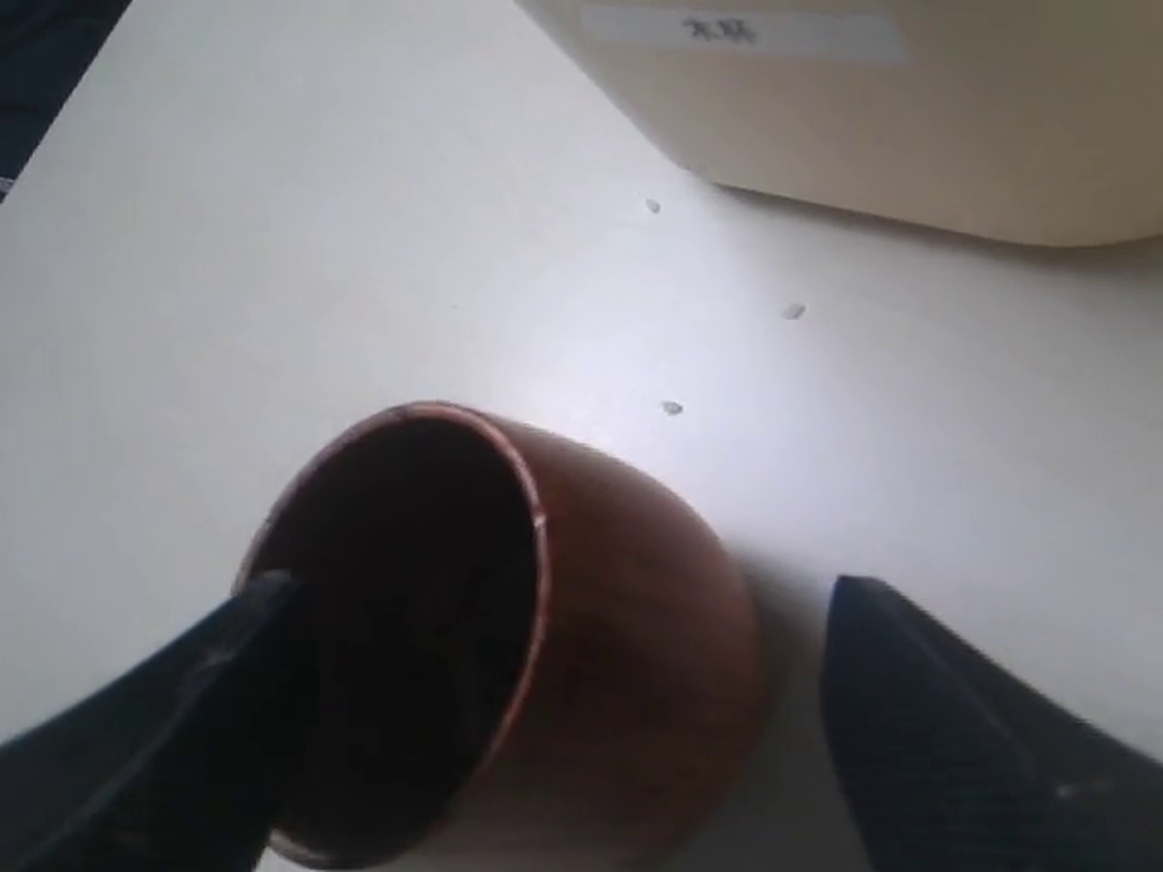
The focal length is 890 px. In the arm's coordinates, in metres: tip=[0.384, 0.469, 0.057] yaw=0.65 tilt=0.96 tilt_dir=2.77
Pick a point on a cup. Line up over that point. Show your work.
Cup: at (542, 691)
Going straight down, the gripper lands at: (574, 635)
Gap right in the picture ~ -0.001 m
Gap up in the picture ~ -0.008 m
Picture right, in the arm's axes = (cos(yaw), sin(yaw)) = (cos(0.65), sin(0.65)) = (0.796, 0.605)
Picture up, in the arm's axes = (-sin(yaw), cos(yaw)) = (-0.605, 0.796)
Move = gap right * picture right + gap up * picture up = -0.001 * (0.796, 0.605) + (-0.008) * (-0.605, 0.796) = (0.004, -0.007) m
Goal = tip + move = (0.384, 0.469) + (0.004, -0.007) = (0.388, 0.462) m
Distance to move = sqrt(0.004**2 + (-0.007)**2) = 0.008 m
Lined up before moving (within 0.02 m)? 0.008 < 0.02, so yes
